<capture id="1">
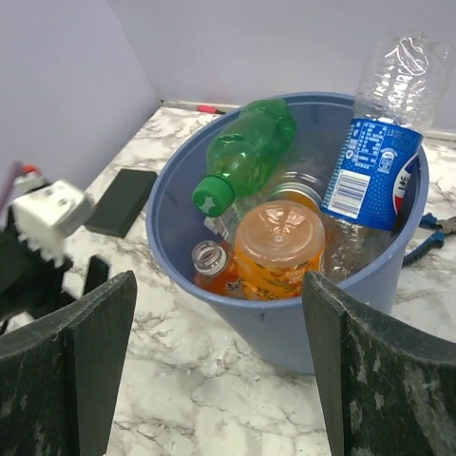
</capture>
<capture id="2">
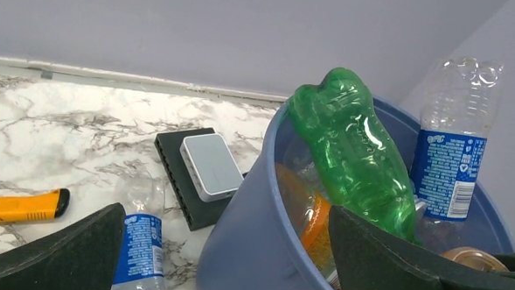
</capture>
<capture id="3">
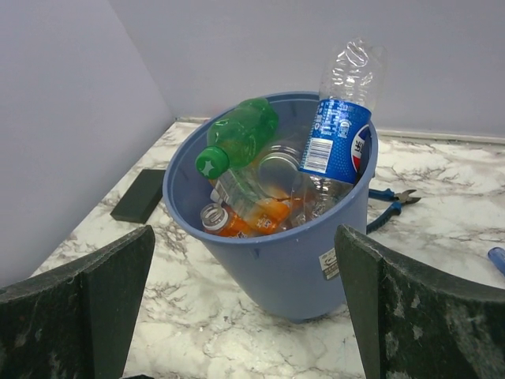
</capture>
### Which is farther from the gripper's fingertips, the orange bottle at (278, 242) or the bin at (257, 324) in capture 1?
the bin

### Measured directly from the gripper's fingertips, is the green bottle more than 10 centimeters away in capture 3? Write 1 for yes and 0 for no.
1

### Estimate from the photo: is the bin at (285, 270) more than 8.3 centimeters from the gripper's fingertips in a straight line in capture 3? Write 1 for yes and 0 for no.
1

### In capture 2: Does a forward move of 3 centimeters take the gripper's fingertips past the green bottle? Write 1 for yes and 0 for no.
0

